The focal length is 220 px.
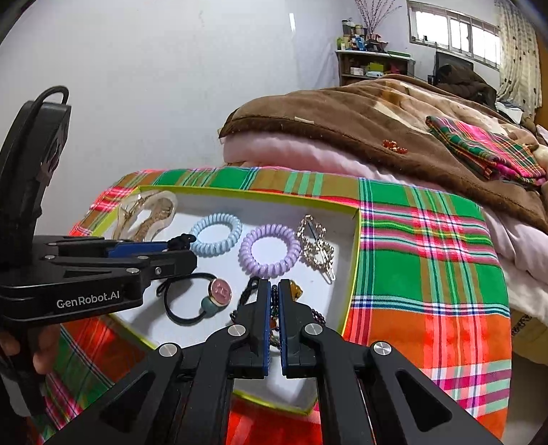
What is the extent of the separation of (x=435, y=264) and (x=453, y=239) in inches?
1.76

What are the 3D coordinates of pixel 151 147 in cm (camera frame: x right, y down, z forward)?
(-55.5, -35.0, 85.6)

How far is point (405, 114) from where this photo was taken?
0.499 meters

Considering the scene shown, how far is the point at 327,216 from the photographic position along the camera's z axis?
0.592 ft

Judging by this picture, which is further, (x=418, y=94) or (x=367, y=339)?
(x=418, y=94)

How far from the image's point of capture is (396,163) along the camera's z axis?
0.320 metres

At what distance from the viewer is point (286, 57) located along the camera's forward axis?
1.227 meters

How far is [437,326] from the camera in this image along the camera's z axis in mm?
114

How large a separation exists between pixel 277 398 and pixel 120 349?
13.6 cm

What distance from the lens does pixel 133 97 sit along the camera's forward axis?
0.685 meters

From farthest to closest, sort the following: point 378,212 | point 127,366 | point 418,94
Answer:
1. point 418,94
2. point 378,212
3. point 127,366

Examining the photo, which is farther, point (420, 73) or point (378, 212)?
point (420, 73)

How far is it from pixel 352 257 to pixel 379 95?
2.135ft

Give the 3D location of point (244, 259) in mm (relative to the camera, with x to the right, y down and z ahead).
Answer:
(-24, 30, 177)

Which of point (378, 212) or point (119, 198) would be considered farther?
point (119, 198)

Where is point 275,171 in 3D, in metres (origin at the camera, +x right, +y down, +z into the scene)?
(0.002, -0.066, 0.277)

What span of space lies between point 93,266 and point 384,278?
193 millimetres

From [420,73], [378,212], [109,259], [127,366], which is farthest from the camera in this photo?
[420,73]

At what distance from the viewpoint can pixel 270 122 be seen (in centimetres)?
40.1

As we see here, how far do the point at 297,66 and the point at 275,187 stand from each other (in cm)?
156.7

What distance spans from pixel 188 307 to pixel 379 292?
148mm

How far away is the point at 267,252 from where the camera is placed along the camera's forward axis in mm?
187

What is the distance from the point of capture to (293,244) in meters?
0.180
